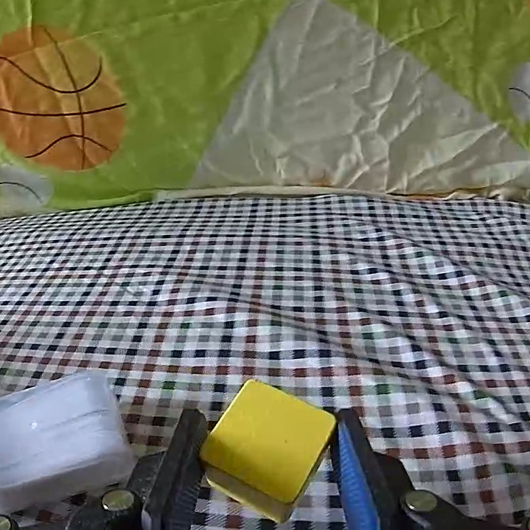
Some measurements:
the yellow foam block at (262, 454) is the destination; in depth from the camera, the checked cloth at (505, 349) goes closer
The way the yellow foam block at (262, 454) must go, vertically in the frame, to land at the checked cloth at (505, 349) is up.
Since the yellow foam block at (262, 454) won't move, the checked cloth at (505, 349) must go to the left in the image to meet it.
